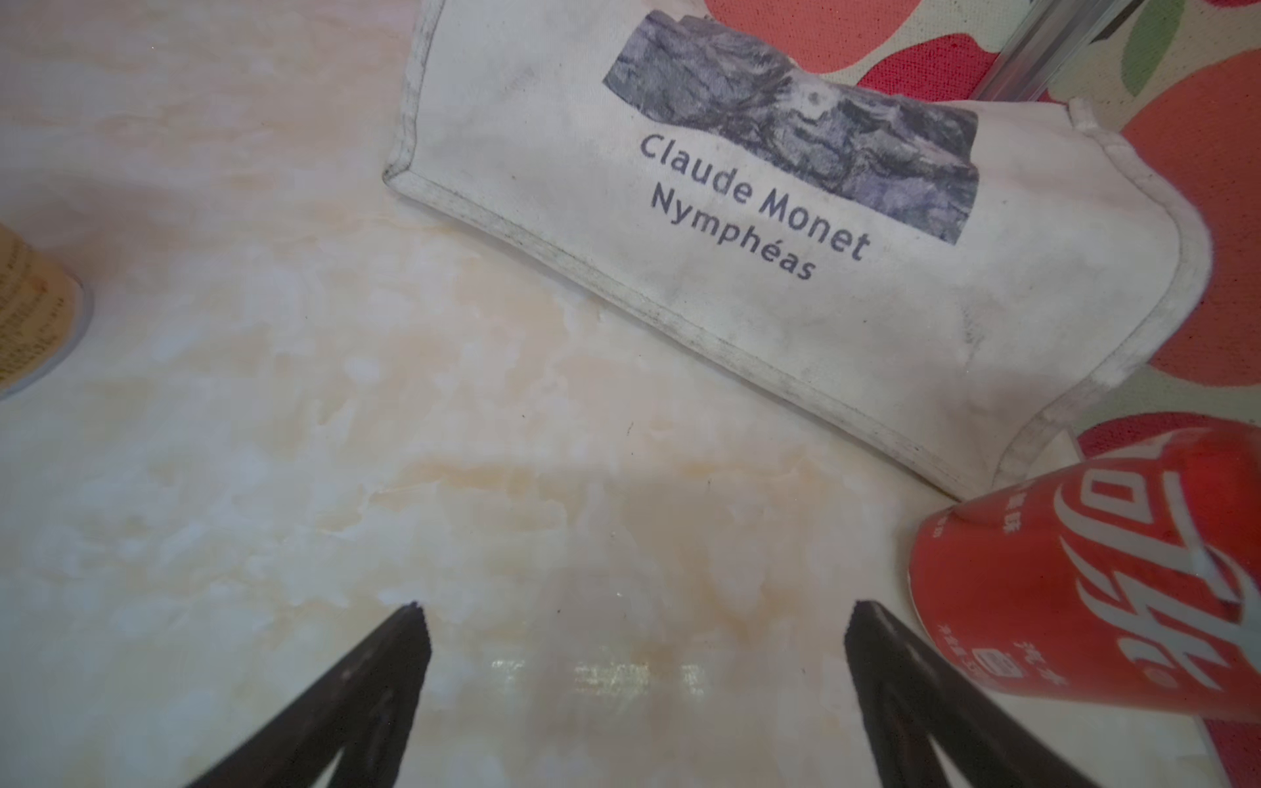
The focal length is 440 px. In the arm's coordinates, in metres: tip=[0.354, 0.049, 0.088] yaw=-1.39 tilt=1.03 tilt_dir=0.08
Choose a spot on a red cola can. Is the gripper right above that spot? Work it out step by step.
Red cola can: pixel (1092, 580)
Going straight down, the gripper lands at: (595, 643)
Error right in the picture ≈ 0.129 m
Error up in the picture ≈ 0.012 m
Picture right, in the arm's axes = (cos(yaw), sin(yaw)) = (cos(-1.39), sin(-1.39)) = (0.180, -0.984)
Picture up, in the arm's axes = (-sin(yaw), cos(yaw)) = (0.984, 0.180)
Move = error right · picture right + error up · picture up = 0.129 · (0.180, -0.984) + 0.012 · (0.984, 0.180) = (0.035, -0.125) m
Goal = tip + move = (0.354, 0.049) + (0.035, -0.125) = (0.389, -0.076) m
Distance to move = √(0.035² + (-0.125)²) = 0.130 m
Lined up (within 0.02 m)? 0.130 ≥ 0.02, so no
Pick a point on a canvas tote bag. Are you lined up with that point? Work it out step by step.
Canvas tote bag: pixel (751, 238)
Going straight down, the gripper lands at: (595, 643)
Error right in the picture ≈ 0.057 m
Error up in the picture ≈ 0.144 m
Picture right, in the arm's axes = (cos(yaw), sin(yaw)) = (cos(-1.39), sin(-1.39)) = (0.180, -0.984)
Picture up, in the arm's axes = (-sin(yaw), cos(yaw)) = (0.984, 0.180)
Move = error right · picture right + error up · picture up = 0.057 · (0.180, -0.984) + 0.144 · (0.984, 0.180) = (0.152, -0.030) m
Goal = tip + move = (0.354, 0.049) + (0.152, -0.030) = (0.506, 0.019) m
Distance to move = √(0.152² + (-0.030)²) = 0.155 m
Lined up (within 0.02 m)? 0.155 ≥ 0.02, so no
